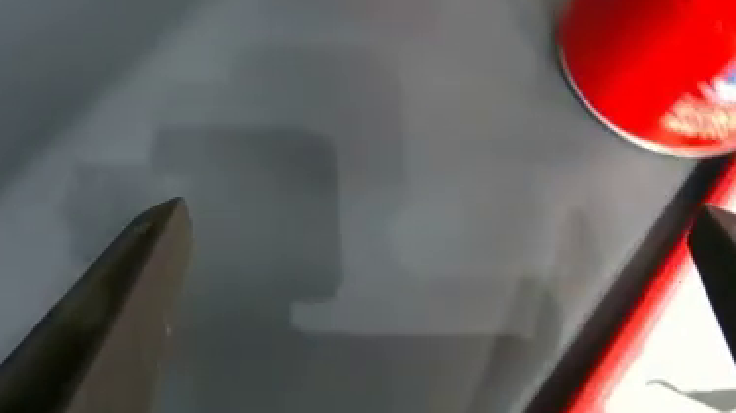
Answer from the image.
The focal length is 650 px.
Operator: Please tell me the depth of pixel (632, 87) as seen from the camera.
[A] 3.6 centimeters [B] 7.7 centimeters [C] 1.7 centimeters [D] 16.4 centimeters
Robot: D
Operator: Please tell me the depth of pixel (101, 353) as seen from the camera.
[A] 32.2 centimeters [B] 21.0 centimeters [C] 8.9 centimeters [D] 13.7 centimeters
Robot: C
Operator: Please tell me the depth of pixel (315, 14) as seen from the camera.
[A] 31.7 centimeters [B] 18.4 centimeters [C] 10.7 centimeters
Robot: B
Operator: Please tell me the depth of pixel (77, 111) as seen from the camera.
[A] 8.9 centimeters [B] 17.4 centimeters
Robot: B
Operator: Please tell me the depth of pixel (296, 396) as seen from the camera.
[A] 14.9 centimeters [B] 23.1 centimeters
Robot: A
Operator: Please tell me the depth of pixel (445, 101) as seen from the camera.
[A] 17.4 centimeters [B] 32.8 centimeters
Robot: A
